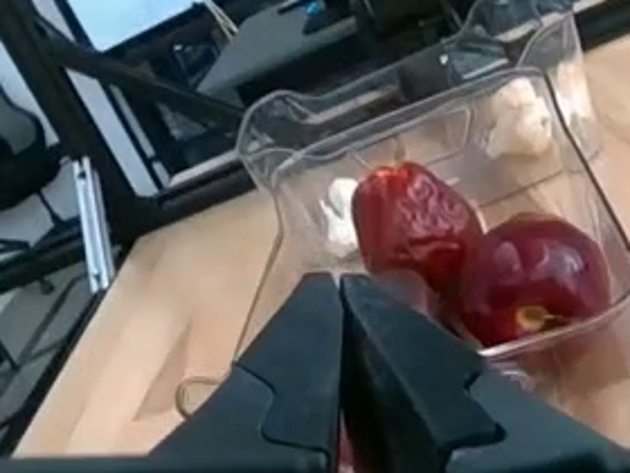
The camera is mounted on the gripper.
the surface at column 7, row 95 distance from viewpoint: 3.5 m.
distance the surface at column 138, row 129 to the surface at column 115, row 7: 0.7 m.
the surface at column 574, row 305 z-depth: 0.3 m.
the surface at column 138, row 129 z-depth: 3.7 m.
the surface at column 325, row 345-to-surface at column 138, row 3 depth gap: 3.2 m.
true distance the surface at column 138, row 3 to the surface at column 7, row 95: 0.8 m.
